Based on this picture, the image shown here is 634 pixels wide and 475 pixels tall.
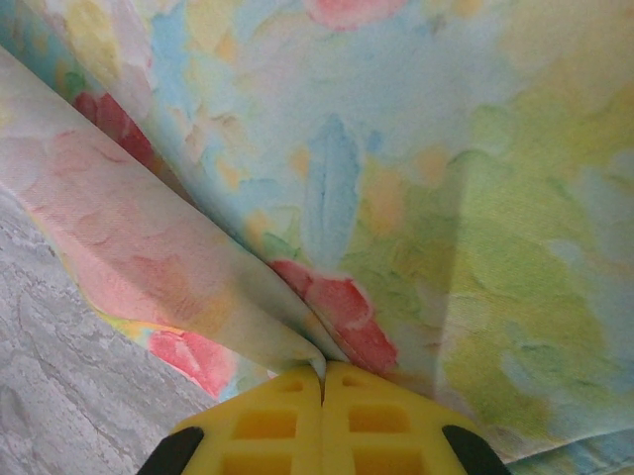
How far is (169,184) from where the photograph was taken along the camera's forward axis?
113 millimetres

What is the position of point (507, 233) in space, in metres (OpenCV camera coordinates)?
(0.035, -0.001, 0.072)

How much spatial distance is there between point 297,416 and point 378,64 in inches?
2.69

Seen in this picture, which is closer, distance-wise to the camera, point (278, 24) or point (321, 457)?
point (321, 457)

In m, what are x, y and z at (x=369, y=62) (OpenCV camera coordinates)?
(0.010, -0.035, 0.076)

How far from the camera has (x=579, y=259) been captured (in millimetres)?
68

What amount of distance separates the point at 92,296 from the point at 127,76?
0.063 meters

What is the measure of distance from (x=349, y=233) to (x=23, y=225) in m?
0.141

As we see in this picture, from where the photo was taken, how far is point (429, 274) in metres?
0.080

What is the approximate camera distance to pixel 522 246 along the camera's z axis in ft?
0.234

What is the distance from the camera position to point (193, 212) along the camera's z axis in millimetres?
101

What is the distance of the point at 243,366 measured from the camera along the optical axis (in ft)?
0.314

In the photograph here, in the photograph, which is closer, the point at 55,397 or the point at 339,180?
the point at 339,180

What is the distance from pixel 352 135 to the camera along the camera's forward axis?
0.081 metres

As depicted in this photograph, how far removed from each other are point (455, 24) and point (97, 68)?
0.104 metres

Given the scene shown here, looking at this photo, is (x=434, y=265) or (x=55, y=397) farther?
(x=55, y=397)

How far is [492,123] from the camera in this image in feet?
0.226

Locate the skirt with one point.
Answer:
(396, 148)
